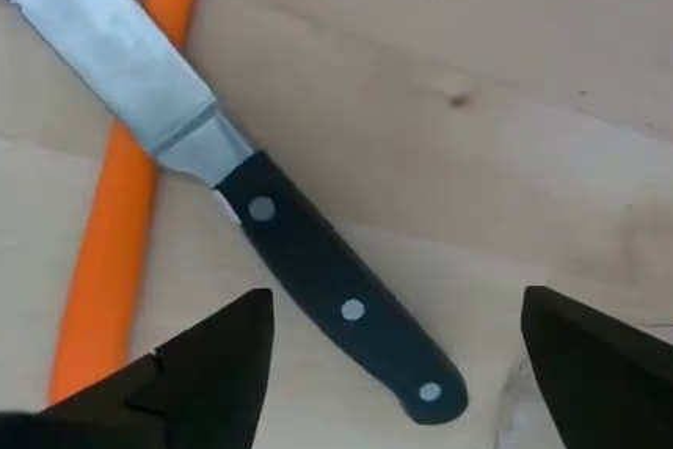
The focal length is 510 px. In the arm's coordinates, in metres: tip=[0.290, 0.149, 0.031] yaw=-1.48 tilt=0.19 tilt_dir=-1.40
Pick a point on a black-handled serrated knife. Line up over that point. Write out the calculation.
Black-handled serrated knife: pixel (314, 267)
Where the gripper would land: (367, 257)
Error right in the image ≈ -0.014 m
Error up in the image ≈ 0.000 m
Image right, in the arm's axes = (cos(yaw), sin(yaw)) = (cos(-1.48), sin(-1.48)) = (0.091, -0.996)
Image up, in the arm's axes = (-sin(yaw), cos(yaw)) = (0.996, 0.091)
Move = error right × image right + error up × image up = -0.014 × (0.091, -0.996) + 0.000 × (0.996, 0.091) = (-0.001, 0.014) m
Goal = tip + move = (0.290, 0.149) + (-0.001, 0.014) = (0.289, 0.163) m
Length of the move = √((-0.001)² + 0.014²) = 0.014 m
Lined up before the move (within 0.02 m)? 0.014 < 0.02, so yes
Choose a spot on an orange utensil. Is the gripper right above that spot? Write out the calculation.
Orange utensil: pixel (124, 226)
Where the gripper would land: (367, 257)
Error right in the image ≈ -0.060 m
Error up in the image ≈ 0.010 m
Image right, in the arm's axes = (cos(yaw), sin(yaw)) = (cos(-1.48), sin(-1.48)) = (0.091, -0.996)
Image up, in the arm's axes = (-sin(yaw), cos(yaw)) = (0.996, 0.091)
Move = error right × image right + error up × image up = -0.060 × (0.091, -0.996) + 0.010 × (0.996, 0.091) = (0.005, 0.061) m
Goal = tip + move = (0.290, 0.149) + (0.005, 0.061) = (0.295, 0.210) m
Length of the move = √(0.005² + 0.061²) = 0.061 m
Lined up (within 0.02 m)? 0.061 ≥ 0.02, so no
